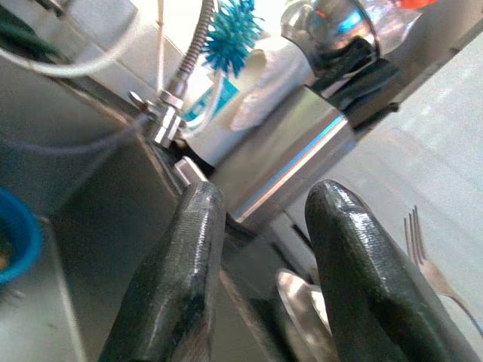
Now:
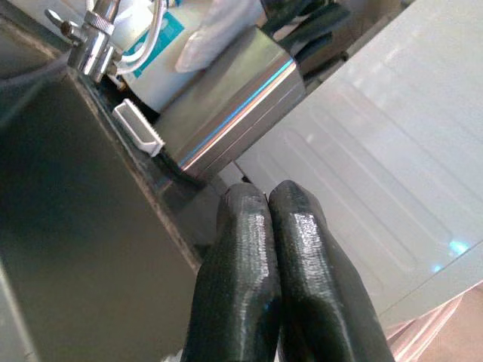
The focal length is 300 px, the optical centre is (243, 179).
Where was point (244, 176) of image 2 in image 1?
[294, 224]
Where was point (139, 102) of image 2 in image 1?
[197, 158]
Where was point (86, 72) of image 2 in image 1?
[157, 140]
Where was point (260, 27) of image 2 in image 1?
[309, 86]
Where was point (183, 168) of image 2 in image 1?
[237, 220]
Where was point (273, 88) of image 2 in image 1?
[324, 141]
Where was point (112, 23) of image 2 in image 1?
[180, 98]
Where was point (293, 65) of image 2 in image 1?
[345, 120]
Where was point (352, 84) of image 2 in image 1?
[401, 129]
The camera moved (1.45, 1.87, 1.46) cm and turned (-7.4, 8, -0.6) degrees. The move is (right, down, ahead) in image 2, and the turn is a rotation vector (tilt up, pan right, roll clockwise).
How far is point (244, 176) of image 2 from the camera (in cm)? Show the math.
Same point in image 1: (294, 224)
Lens distortion: small
Corrected for the turn = (294, 224) rotated by (7.4, -8, 0.6) degrees = (251, 185)
Parallax in y = 185 - 176 = 9 px, too small to triangulate
Depth ~ 69.6 cm
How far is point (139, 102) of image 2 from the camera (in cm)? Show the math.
Same point in image 1: (197, 158)
Lens distortion: small
Corrected for the turn = (197, 158) rotated by (7.4, -8, 0.6) degrees = (152, 116)
Parallax in y = 116 - 102 = 14 px
Pixels from centre = 116 - 179 = -63 px
Depth = (focal length * move down - pixels from centre * move ahead) / parallax = (300 * 1.87 - (-63) * 1.46) / 14 = (561 - (-91.98)) / 14 = 652.98 / 14 = 46.6 cm
